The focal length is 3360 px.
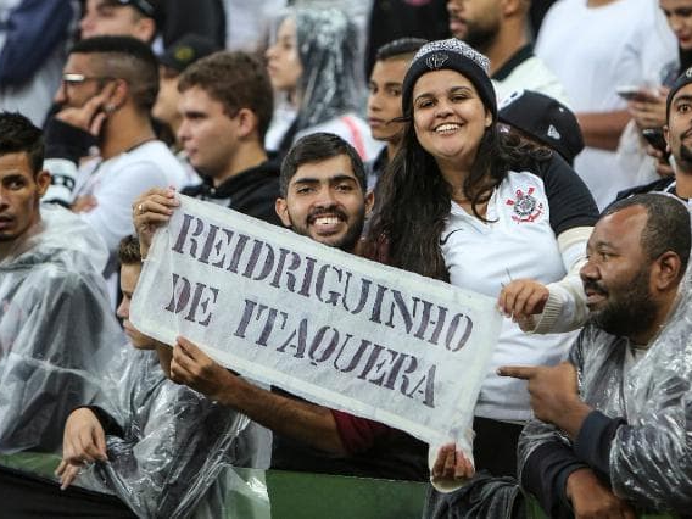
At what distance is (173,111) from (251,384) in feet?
24.0

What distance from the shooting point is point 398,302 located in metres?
9.88

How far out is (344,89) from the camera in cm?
1741

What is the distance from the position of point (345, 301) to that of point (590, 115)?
5.50 m

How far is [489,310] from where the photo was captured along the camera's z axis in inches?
376

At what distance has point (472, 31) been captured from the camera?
49.1 feet

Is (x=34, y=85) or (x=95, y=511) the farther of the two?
(x=34, y=85)

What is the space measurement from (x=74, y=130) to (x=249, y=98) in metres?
1.70

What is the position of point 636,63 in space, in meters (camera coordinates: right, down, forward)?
(1.32, -0.89, 15.32)

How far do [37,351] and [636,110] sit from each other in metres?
2.78

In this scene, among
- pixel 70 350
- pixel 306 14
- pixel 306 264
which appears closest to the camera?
pixel 306 264

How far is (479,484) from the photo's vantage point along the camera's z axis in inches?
393

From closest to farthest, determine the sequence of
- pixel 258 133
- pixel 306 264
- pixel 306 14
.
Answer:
pixel 306 264 < pixel 258 133 < pixel 306 14

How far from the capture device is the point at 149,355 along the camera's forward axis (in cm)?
1159

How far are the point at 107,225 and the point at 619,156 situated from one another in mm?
2397

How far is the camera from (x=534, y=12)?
18.1 m

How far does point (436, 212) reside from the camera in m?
10.8

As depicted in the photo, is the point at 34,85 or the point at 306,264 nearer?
the point at 306,264

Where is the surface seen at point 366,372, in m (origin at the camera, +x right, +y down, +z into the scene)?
(0.06, 0.33, 9.91)

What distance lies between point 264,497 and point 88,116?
235 inches

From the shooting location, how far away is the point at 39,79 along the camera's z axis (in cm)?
1940

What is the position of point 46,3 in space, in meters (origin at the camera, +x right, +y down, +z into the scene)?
(-1.73, -1.49, 19.49)

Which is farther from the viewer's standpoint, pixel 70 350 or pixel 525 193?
pixel 70 350
